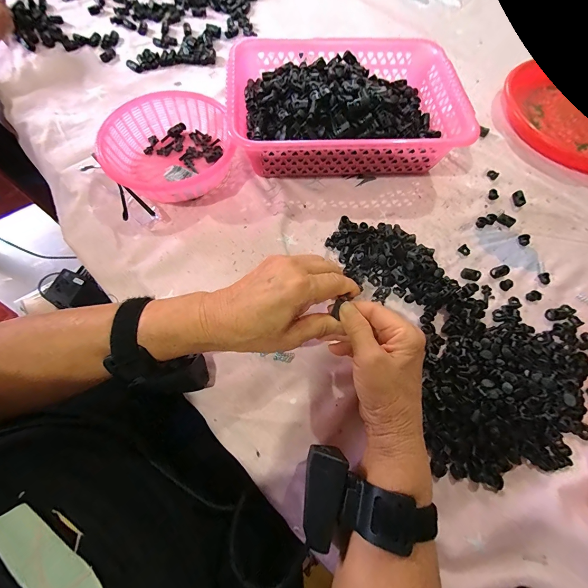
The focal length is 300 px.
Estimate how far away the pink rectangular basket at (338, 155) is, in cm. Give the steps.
Endpoints: (227, 109), (474, 109)
Physical span ≈ 34.9 cm
Span in pixels = 474 - 227 = 247 px
Depth = focal length × physical span / span in pixels = 300 × 34.9 / 247 = 42.4 cm
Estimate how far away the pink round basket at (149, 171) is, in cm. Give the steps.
Endpoints: (96, 147), (236, 147)
Physical span ≈ 18.5 cm
Span in pixels = 236 - 96 = 140 px
Depth = focal length × physical span / span in pixels = 300 × 18.5 / 140 = 39.6 cm
